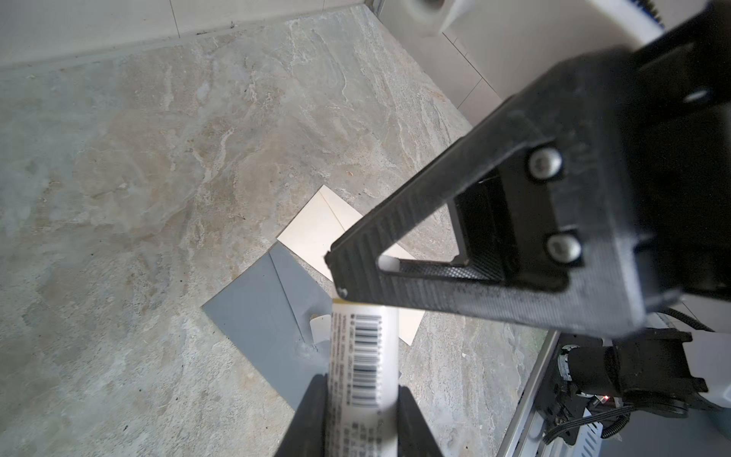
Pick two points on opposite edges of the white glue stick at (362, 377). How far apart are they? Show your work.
True size ≈ 2.3 cm
Edge pixels: (327, 377), (398, 379)
Size in pixels = sqrt((398 - 327)^2 + (379 - 377)^2) = 71 px
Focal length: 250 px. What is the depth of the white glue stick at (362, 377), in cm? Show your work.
Distance from the camera = focal length * true size / size in pixels = 250 * 2.3 / 71 = 8.1 cm
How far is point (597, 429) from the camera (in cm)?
39.1
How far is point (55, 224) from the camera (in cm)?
26.1
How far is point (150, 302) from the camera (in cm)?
26.5
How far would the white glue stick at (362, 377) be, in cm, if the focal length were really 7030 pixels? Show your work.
Distance from the camera = focal length * true size / size in pixels = 7030 * 2.3 / 71 = 227.7 cm
